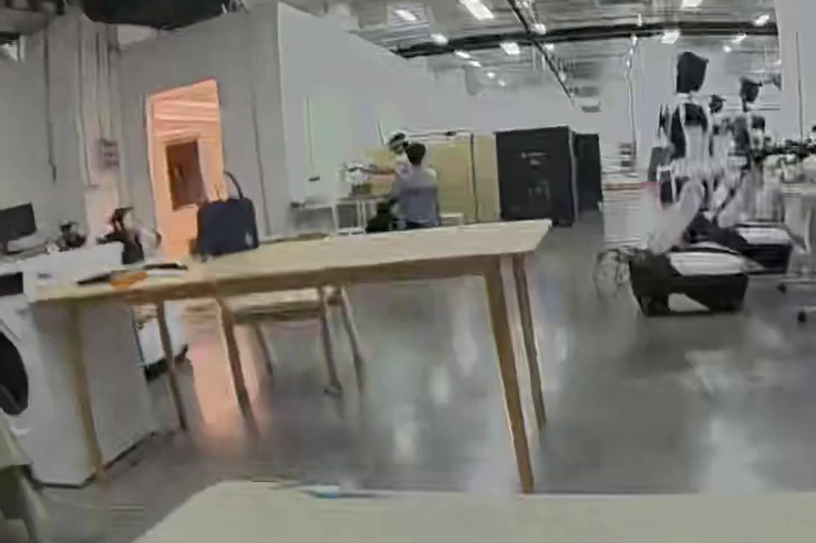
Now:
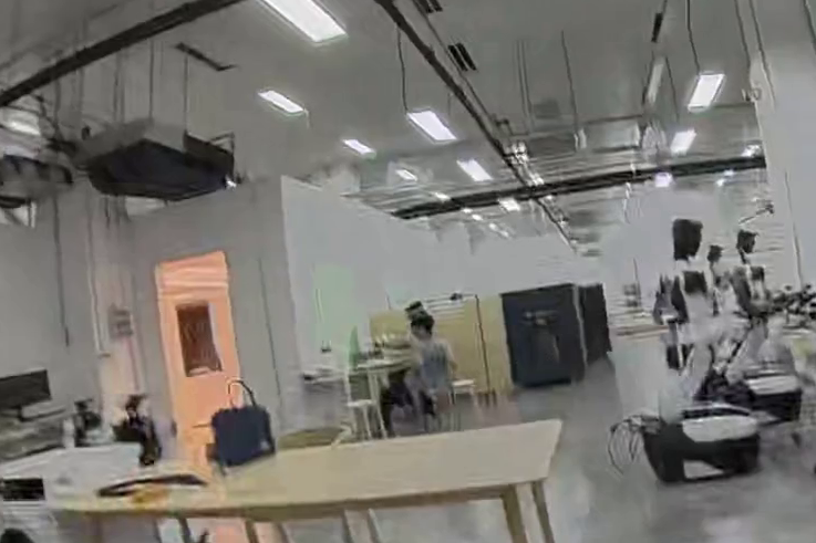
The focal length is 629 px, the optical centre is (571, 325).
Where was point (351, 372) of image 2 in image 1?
[339, 200]
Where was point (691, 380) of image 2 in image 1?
[682, 217]
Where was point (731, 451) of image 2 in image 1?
[717, 288]
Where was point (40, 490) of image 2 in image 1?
[19, 285]
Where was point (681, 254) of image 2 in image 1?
[683, 88]
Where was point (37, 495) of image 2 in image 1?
[16, 290]
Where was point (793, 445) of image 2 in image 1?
[779, 294]
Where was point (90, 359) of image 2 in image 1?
[76, 192]
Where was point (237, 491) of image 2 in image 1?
[217, 270]
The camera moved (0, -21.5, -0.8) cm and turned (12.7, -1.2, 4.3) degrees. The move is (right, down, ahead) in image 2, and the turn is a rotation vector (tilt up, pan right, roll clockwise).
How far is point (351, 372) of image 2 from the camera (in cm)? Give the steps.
Same point in image 1: (339, 200)
Lens distortion: too large to triangulate
Depth ≈ 692.5 cm
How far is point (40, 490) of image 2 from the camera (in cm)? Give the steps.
Same point in image 1: (19, 285)
Lens distortion: too large to triangulate
Depth ≈ 169.0 cm
